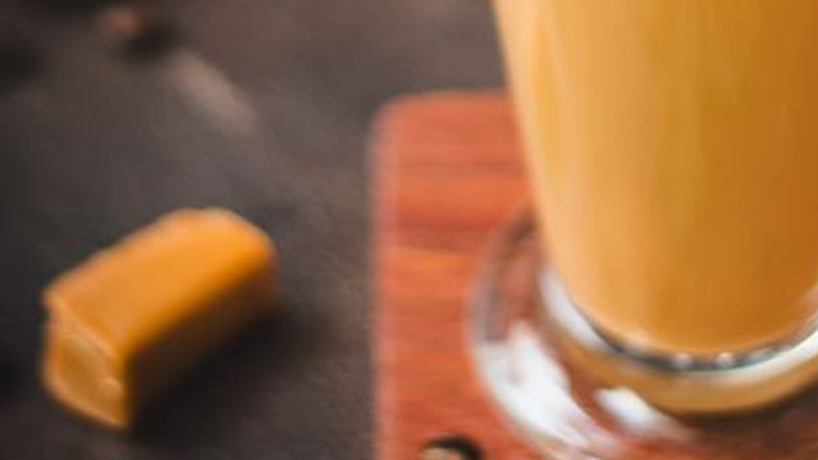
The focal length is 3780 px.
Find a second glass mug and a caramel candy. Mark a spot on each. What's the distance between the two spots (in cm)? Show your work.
Second glass mug: at (724, 23), depth ~ 49.4 cm
Caramel candy: at (153, 310), depth ~ 54.4 cm
Offset in the image plane ~ 9.3 cm
Depth offset = 54.4 - 49.4 = 5.0 cm
Total distance = sqrt(offset in the image plane**2 + depth offset**2) = sqrt(9.3**2 + 5.0**2) = 10.6 cm
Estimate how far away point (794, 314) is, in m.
0.54
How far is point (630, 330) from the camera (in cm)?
54.3
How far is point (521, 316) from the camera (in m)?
0.56
